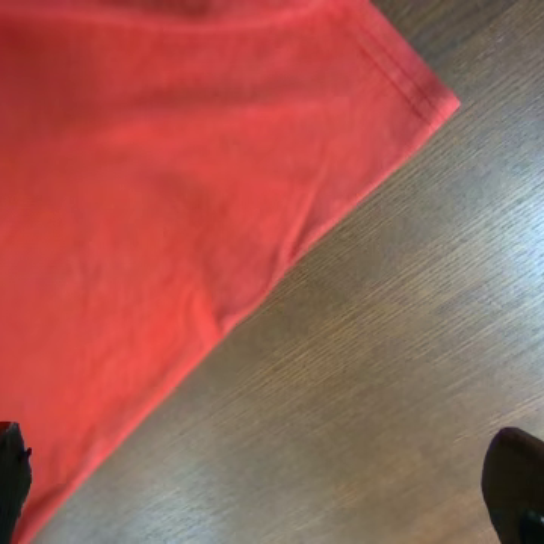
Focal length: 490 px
Question: What's the planar correction from the current tool axis to the red fabric seen at (70, 166)? (in centimeters)
Answer: 9.3cm left and 1.7cm up should do it.

Question: find the forward offset of the red fabric seen at (70, 166) from the fingertips along the tool axis
(in centimeters)
Answer: The red fabric seen at (70, 166): 16.9cm.

